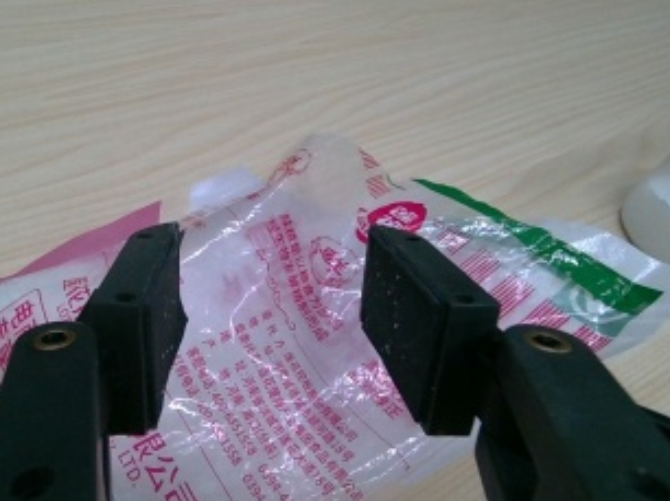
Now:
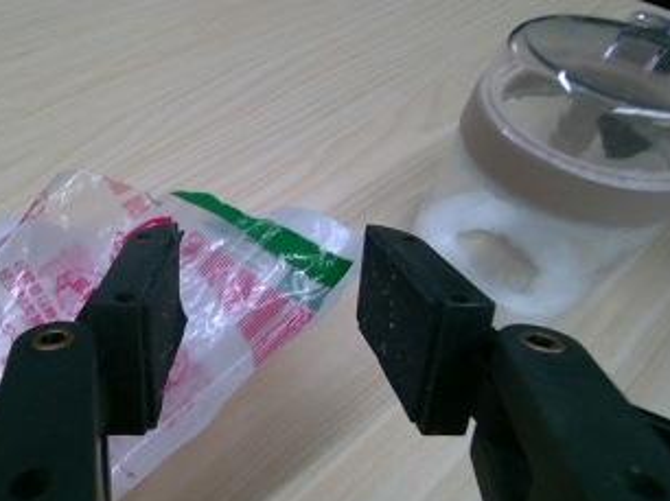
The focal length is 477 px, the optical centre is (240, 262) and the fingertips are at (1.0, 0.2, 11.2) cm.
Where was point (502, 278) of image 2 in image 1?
out of view
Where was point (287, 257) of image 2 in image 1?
[568, 273]
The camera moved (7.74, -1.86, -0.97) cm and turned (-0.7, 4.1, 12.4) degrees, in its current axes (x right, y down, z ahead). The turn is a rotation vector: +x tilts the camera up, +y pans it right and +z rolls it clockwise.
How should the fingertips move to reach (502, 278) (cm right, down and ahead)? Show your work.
Match in image 1: out of view, so can't triangulate
Depth ≈ 19.0 cm
Right of the camera = (x - centre x) × depth / focal length = (502 - 240) × 19.0 / 477 = 10.4 cm
Down from the camera = (y - centre y) × depth / focal length = (278 - 262) × 19.0 / 477 = 0.6 cm
Offset = (right, down, depth) - fingertips = (10.4, 0.6, 19.0) - (1.0, 0.2, 11.2) = (9.4, 0.4, 7.8) cm
Between the fingers? no
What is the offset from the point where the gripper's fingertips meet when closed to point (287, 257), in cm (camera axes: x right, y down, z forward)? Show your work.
Match in image 1: (568, 273)
Lens distortion: small
With the camera's turn undone = (568, 273) rotated by (0.7, -4.1, -12.4) degrees = (515, 203)
Parallax in x = 515 - 287 = 228 px
Pixels from centre = 515 - 240 = 275 px
Depth = (focal length × move right - pixels from centre × move ahead) / parallax = (477 × 7.74 - 275 × (-0.97)) / 228 = (3691.98 - (-266.75)) / 228 = 3958.73 / 228 = 17.4 cm
Right of the camera = (x - centre x) × depth / focal length = (287 - 240) × 17.4 / 477 = 1.7 cm
Down from the camera = (y - centre y) × depth / focal length = (257 - 262) × 17.4 / 477 = -0.2 cm
Offset = (right, down, depth) - fingertips = (1.7, -0.2, 17.4) - (1.0, 0.2, 11.2) = (0.7, -0.4, 6.2) cm
Between the fingers? no
